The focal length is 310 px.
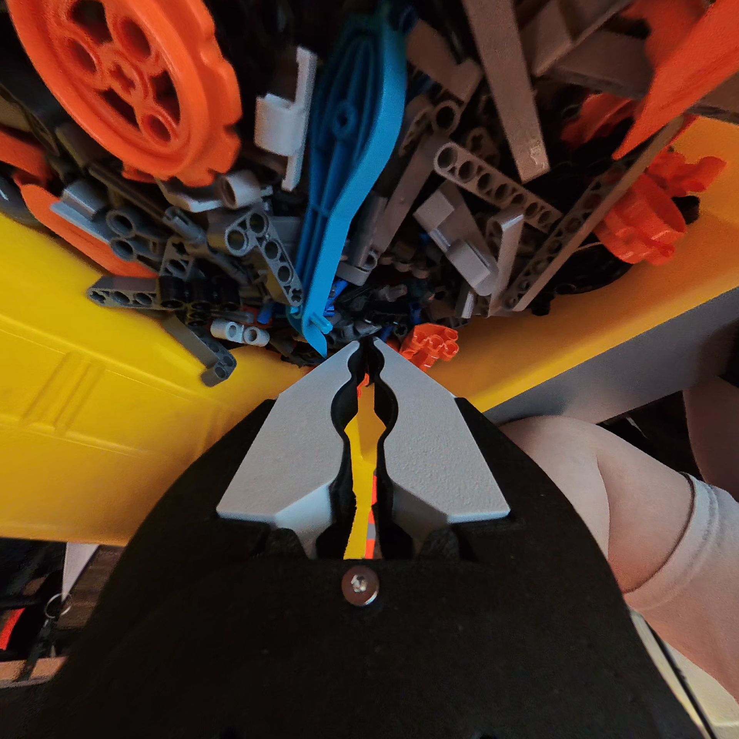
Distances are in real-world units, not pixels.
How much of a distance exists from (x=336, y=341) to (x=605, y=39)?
11.9cm

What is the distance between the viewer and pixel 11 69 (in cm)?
7.1

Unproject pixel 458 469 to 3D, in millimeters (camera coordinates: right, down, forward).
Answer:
(21, 24, 74)

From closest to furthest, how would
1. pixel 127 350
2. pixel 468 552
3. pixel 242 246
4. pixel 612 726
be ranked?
pixel 612 726 < pixel 468 552 < pixel 242 246 < pixel 127 350

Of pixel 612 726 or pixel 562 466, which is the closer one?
pixel 612 726

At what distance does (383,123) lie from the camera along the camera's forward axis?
0.239 ft

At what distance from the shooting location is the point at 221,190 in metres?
0.08

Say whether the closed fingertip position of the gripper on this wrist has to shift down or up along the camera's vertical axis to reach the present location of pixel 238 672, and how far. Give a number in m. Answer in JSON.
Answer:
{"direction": "down", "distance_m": 0.055}

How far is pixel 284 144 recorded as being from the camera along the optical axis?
0.202 feet

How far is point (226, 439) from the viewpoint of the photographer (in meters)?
0.08

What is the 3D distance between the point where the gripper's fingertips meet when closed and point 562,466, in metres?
0.18

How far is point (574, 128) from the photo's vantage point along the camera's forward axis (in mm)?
95

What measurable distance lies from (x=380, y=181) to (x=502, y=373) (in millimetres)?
100

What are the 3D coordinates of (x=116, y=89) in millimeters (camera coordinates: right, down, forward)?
(-49, -54, 60)

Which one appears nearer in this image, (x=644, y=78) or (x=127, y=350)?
(x=644, y=78)

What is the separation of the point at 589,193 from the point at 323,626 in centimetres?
13.7

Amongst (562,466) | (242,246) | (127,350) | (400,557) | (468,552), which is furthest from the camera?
(562,466)

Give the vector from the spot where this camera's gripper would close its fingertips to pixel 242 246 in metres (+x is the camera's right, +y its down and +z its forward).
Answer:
(-0.034, -0.019, -0.068)

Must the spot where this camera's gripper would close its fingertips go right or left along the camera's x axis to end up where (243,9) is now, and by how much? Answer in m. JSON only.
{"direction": "left", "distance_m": 0.022}

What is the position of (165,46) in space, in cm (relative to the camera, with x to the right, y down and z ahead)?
(-3.3, -5.3, 5.1)

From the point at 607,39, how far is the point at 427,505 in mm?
114

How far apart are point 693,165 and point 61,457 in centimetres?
22.3

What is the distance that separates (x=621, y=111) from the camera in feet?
0.29

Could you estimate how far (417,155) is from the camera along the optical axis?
0.09 m

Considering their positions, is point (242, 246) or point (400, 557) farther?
point (400, 557)

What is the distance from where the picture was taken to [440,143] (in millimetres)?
80

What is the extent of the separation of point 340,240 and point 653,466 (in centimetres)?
27.7
